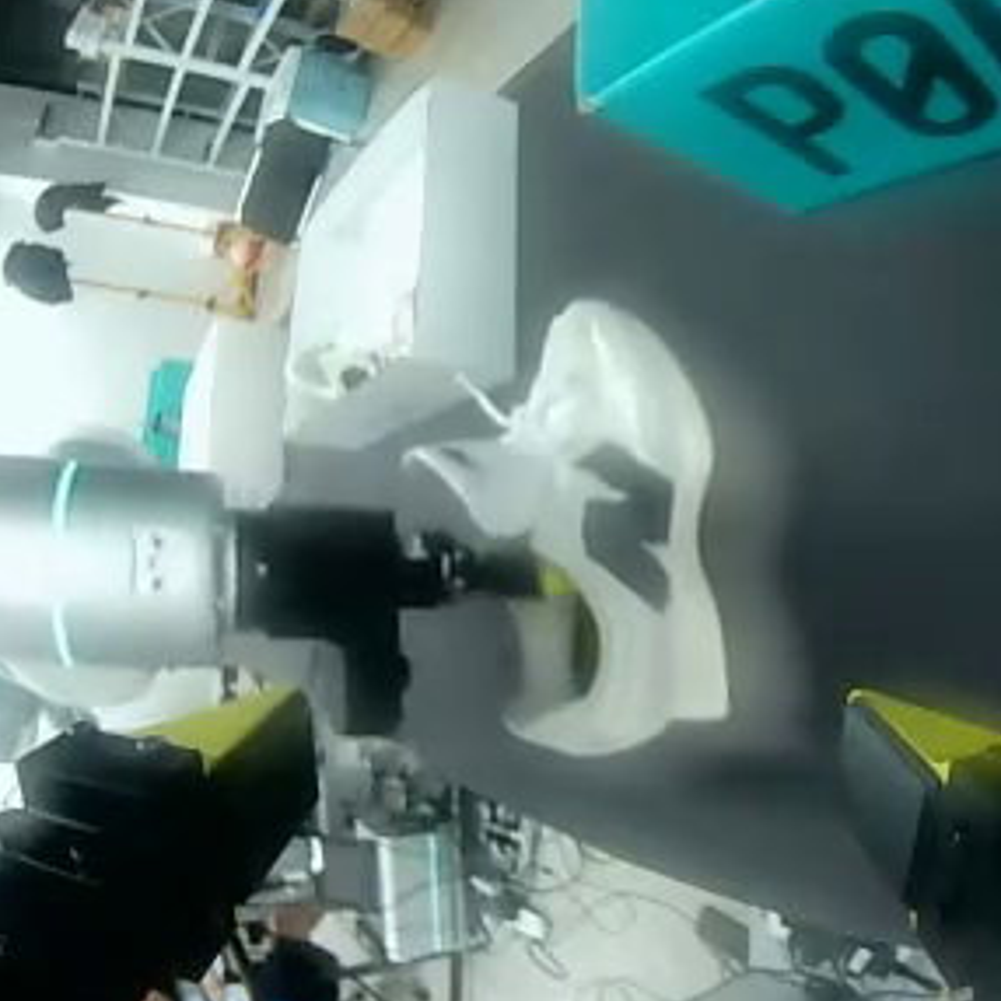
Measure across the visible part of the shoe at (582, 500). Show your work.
Physical size ~ 22.9 cm
Endpoints: (536, 376), (665, 724)
Size in pixels = sqrt((665 - 536)**2 + (724 - 376)**2) = 371 px
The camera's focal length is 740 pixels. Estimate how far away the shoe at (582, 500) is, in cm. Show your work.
Depth = focal length * physical size / size in pixels = 740 * 22.9 / 371 = 45.7 cm
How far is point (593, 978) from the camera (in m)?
1.51
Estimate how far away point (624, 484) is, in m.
0.44
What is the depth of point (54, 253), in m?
3.57
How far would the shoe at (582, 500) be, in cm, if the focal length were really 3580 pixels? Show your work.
Depth = focal length * physical size / size in pixels = 3580 * 22.9 / 371 = 221.0 cm
